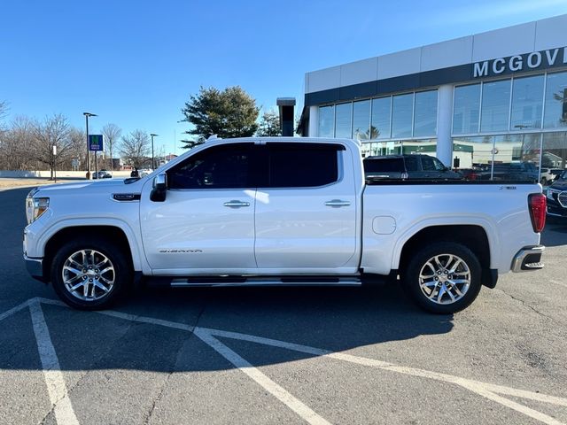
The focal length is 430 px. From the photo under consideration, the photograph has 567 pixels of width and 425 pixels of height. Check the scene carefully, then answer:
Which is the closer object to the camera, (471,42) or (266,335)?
(266,335)

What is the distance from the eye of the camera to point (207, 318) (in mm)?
4723

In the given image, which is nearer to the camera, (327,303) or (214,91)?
(327,303)

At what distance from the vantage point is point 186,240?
185 inches

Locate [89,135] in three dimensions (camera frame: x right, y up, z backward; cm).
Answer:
(-1882, 742, -4138)

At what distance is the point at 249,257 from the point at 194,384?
5.41 feet

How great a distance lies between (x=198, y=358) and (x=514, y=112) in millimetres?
17129

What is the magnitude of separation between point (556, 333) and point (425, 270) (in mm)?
1401

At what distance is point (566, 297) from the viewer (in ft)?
18.2

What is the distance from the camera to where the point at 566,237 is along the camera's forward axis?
33.0 ft

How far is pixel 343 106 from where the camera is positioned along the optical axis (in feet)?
73.7

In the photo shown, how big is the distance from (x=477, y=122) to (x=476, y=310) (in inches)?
583

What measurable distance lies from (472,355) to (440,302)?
38.3 inches

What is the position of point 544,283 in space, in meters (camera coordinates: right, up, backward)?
(3.79, -1.03, -6.20)

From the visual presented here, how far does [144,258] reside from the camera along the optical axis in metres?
4.75

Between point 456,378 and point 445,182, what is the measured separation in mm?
2140

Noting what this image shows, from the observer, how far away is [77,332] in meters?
4.32

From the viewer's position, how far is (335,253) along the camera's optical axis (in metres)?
4.71

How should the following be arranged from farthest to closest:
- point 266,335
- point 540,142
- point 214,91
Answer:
point 214,91 → point 540,142 → point 266,335

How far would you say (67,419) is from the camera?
288 cm

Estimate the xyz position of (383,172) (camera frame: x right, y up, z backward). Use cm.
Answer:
(319, 129, -1367)

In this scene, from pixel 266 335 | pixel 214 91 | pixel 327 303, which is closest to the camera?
pixel 266 335

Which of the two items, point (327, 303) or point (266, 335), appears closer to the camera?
point (266, 335)
